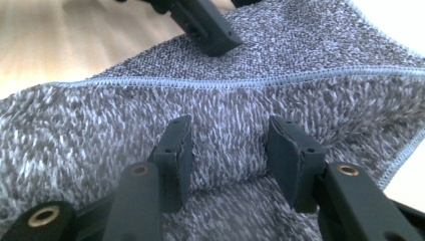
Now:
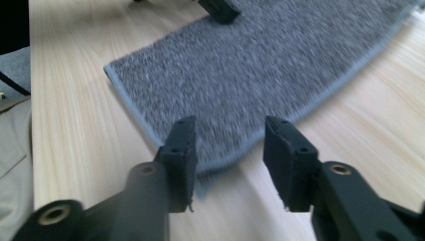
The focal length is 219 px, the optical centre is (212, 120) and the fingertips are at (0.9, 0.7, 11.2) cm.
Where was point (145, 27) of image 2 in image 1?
[85, 46]
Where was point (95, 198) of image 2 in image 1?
out of view
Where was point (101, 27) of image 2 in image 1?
[14, 38]
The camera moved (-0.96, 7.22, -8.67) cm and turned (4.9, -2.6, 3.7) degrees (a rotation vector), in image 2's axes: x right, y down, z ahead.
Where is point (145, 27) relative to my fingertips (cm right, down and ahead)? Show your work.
In image 1: (85, 46)
Lens distortion: small
Without the rotation = (85, 46) rotated by (-4.9, 2.6, -3.7) degrees = (97, 75)
Parallax in x = 97 − 145 = -48 px
Pixels from centre = 97 − 212 = -115 px
Depth = (focal length × move right − pixels from centre × move ahead) ÷ parallax = (219 × (-0.96) − (-115) × (-8.67)) ÷ (-48) = (-210.24 − 997.05) ÷ (-48) = -1207.29 ÷ (-48) = 25.2 cm
Right of the camera = (x − centre x) × depth ÷ focal length = (145 − 212) × 25.2 ÷ 219 = -7.7 cm
Down from the camera = (y − centre y) × depth ÷ focal length = (27 − 120) × 25.2 ÷ 219 = -10.7 cm
From the fingertips = (right, down, depth) − fingertips = (-7.7, -10.7, 25.2) − (0.9, 0.7, 11.2) = (-8.6, -11.4, 14.0) cm
Would the fingertips close on that exact spot? no
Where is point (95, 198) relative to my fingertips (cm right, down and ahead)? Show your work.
In image 1: out of view, so can't triangulate
Depth by eye ≈ 14.2 cm
Right of the camera = (x − centre x) × depth ÷ focal length = (95 − 212) × 14.2 ÷ 219 = -7.6 cm
Down from the camera = (y − centre y) × depth ÷ focal length = (198 − 120) × 14.2 ÷ 219 = 5.1 cm
From the fingertips = (right, down, depth) − fingertips = (-7.6, 5.1, 14.2) − (0.9, 0.7, 11.2) = (-8.5, 4.4, 3.0) cm
Would the fingertips close on that exact spot? no
